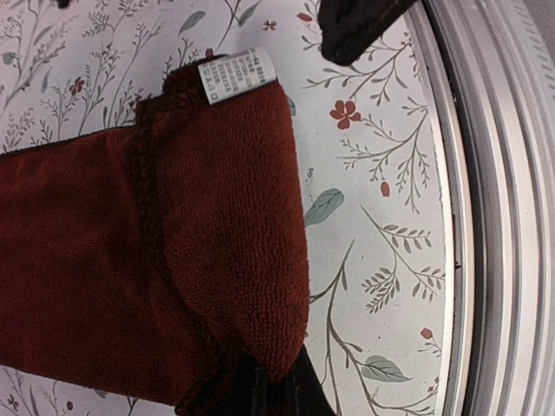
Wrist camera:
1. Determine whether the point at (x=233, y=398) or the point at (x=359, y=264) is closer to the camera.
The point at (x=233, y=398) sits closer.
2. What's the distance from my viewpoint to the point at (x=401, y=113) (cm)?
16.5 centimeters or so.
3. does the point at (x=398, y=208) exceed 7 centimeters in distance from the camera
Yes
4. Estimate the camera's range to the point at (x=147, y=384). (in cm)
It's roughly 12.5 centimeters from the lens.
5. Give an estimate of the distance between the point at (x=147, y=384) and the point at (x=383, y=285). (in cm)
My estimate is 13.7 centimeters.
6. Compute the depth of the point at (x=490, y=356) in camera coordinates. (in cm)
14.7 centimeters or so.
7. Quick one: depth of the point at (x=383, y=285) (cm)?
14.8 centimeters.
